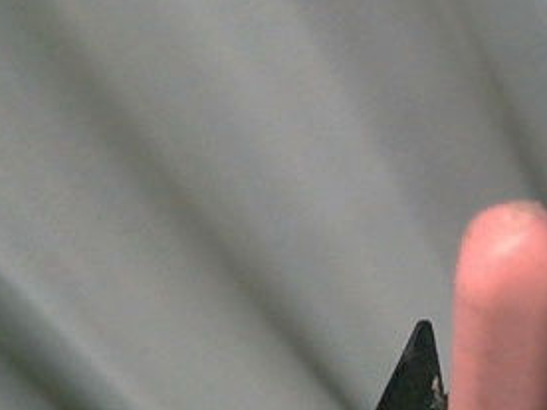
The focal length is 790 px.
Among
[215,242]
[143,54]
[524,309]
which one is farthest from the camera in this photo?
[215,242]

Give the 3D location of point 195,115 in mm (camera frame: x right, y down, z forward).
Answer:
(-39, -46, 409)

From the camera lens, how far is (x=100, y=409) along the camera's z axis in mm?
519

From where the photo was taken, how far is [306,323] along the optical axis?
49.8 cm

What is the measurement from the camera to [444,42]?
0.400 meters

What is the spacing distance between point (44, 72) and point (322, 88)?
13.1 cm

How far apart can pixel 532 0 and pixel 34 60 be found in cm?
24.7

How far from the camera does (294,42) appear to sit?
36.9cm

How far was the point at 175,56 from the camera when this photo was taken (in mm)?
388

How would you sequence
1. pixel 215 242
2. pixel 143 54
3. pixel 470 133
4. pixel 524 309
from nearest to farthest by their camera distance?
1. pixel 524 309
2. pixel 143 54
3. pixel 470 133
4. pixel 215 242

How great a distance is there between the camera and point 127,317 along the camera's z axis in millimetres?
440

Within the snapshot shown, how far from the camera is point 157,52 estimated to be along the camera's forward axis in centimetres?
38.9

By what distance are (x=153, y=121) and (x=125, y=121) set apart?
1.4cm

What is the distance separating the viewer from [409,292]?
463 mm

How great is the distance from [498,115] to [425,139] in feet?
0.197

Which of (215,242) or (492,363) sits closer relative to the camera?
(492,363)

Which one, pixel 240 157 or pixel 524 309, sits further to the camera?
pixel 240 157

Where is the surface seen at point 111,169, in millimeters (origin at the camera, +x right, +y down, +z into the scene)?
(-81, -19, 413)

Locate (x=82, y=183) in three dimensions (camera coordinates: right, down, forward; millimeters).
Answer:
(-94, -11, 405)

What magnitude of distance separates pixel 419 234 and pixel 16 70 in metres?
0.221

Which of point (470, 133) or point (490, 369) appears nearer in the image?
point (490, 369)

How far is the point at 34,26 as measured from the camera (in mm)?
375

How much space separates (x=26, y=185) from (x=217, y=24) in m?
0.121
